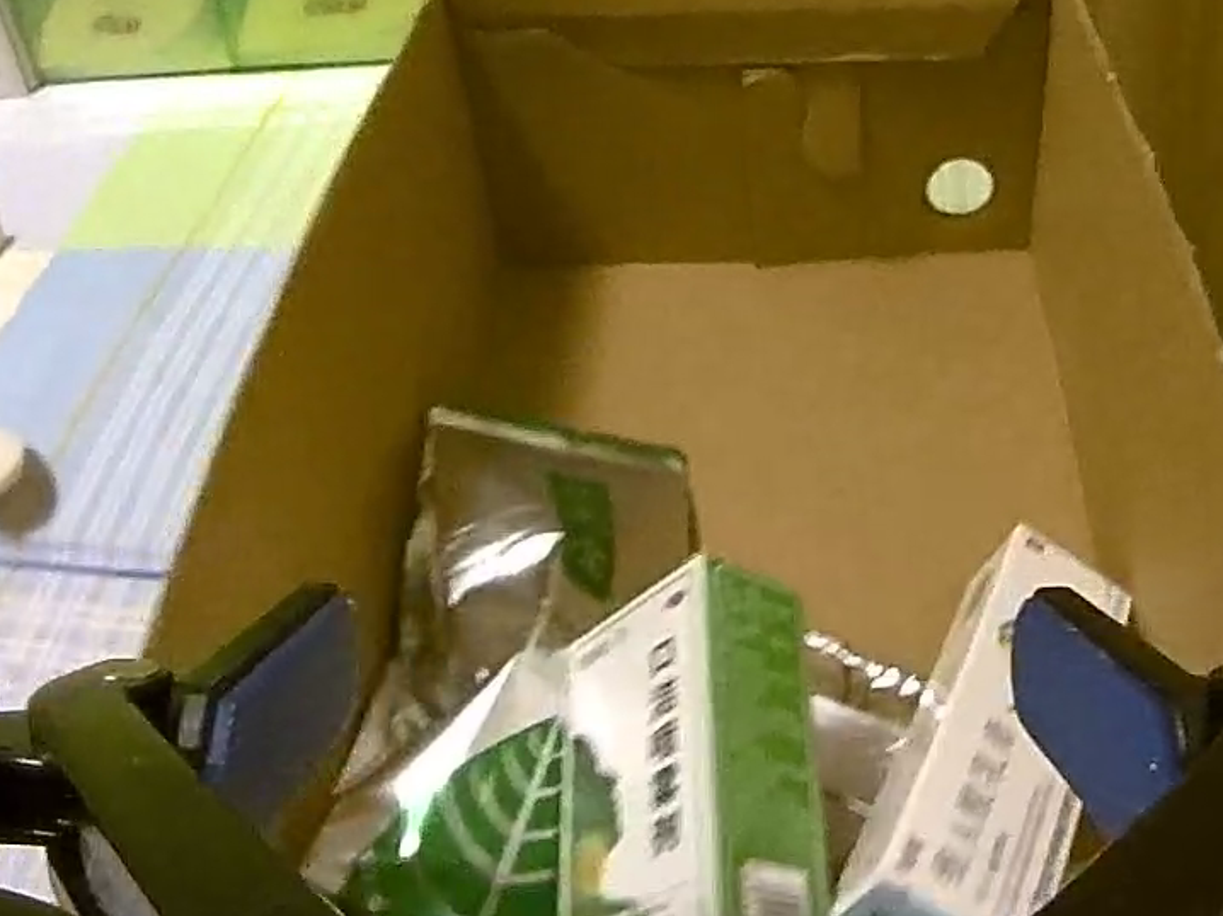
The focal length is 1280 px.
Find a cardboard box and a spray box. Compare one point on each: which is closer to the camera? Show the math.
Cardboard box: pixel (625, 194), depth: about 46.4 cm
Spray box: pixel (692, 794), depth: about 23.9 cm
Depths: 23.9 < 46.4
Closer to the camera: spray box
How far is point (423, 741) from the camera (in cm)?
31.5
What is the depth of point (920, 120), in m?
0.436
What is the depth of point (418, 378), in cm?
38.3
